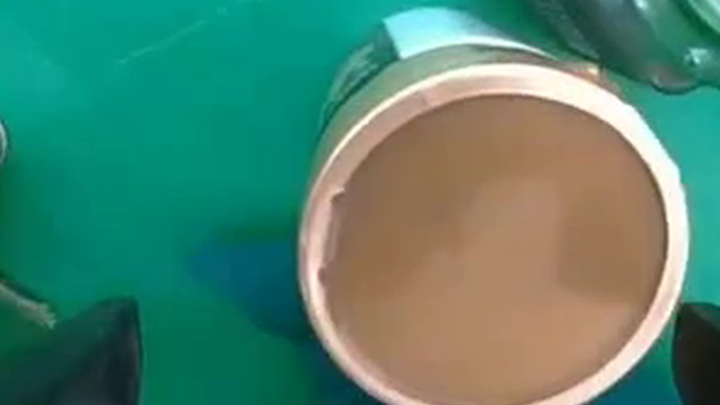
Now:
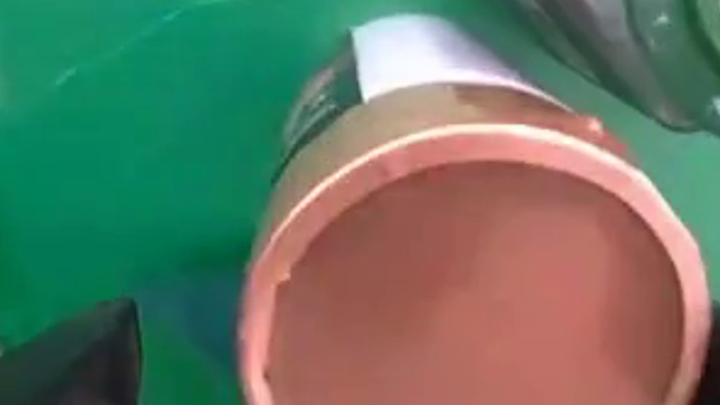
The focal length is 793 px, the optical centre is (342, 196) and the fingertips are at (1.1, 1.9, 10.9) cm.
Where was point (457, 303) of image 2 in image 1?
[478, 222]
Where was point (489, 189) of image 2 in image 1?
[507, 124]
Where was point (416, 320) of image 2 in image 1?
[444, 237]
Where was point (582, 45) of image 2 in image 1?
[583, 20]
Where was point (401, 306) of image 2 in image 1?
[431, 224]
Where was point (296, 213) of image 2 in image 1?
[348, 140]
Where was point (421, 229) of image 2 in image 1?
[449, 153]
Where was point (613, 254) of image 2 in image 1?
[608, 179]
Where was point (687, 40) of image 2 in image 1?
[671, 2]
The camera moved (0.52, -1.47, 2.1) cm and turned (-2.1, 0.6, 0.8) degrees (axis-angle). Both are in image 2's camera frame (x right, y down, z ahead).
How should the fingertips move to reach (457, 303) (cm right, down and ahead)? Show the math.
Match in image 1: (478, 222)
Lens distortion: small
Without the rotation = (478, 222) rotated by (2.1, -0.6, -0.8) degrees = (470, 191)
Parallax in y = 191 − 303 = -112 px
Pixels from centre = 191 − 196 = -5 px
Depth = (focal length × move down − pixels from centre × move ahead) / parallax = (793 × (-1.47) − (-5) × 2.1) / (-112) = (-1165.71 − (-10.5)) / (-112) = -1155.21 / (-112) = 10.3 cm
Right of the camera = (x − centre x) × depth / focal length = (457 − 342) × 10.3 / 793 = 1.5 cm
Down from the camera = (y − centre y) × depth / focal length = (303 − 196) × 10.3 / 793 = 1.4 cm
From the fingertips = (right, down, depth) − fingertips = (1.5, 1.4, 10.3) − (1.1, 1.9, 10.9) = (0.4, -0.5, -0.6) cm
Between the fingers? yes
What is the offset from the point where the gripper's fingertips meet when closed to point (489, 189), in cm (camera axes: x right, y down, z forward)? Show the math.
Match in image 1: (507, 124)
Lens distortion: small
Without the rotation = (507, 124) rotated by (2.1, -0.6, -0.8) degrees = (498, 93)
Parallax in y = 93 − 189 = -96 px
Pixels from centre = 93 − 196 = -103 px
Depth = (focal length × move down − pixels from centre × move ahead) / parallax = (793 × (-1.47) − (-103) × 2.1) / (-96) = (-1165.71 − (-216.3)) / (-96) = -949.41 / (-96) = 9.9 cm
Right of the camera = (x − centre x) × depth / focal length = (489 − 342) × 9.9 / 793 = 1.8 cm
Down from the camera = (y − centre y) × depth / focal length = (189 − 196) × 9.9 / 793 = -0.1 cm
From the fingertips = (right, down, depth) − fingertips = (1.8, -0.1, 9.9) − (1.1, 1.9, 10.9) = (0.7, -2.0, -1.0) cm
Between the fingers? no
